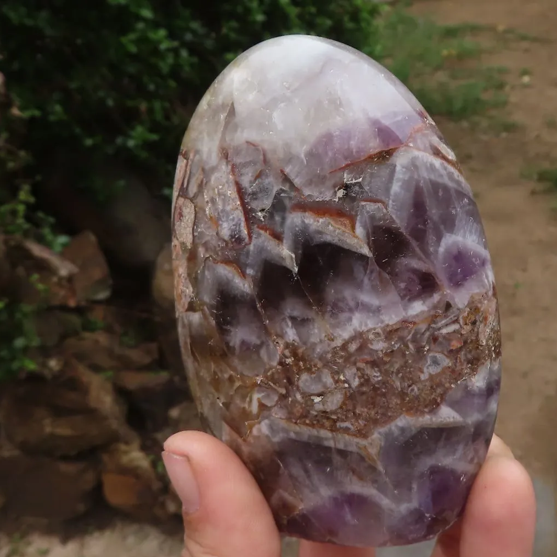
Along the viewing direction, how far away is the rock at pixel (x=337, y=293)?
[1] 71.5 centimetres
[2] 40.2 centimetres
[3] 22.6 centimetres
3
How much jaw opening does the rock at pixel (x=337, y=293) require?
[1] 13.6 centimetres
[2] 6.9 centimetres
2
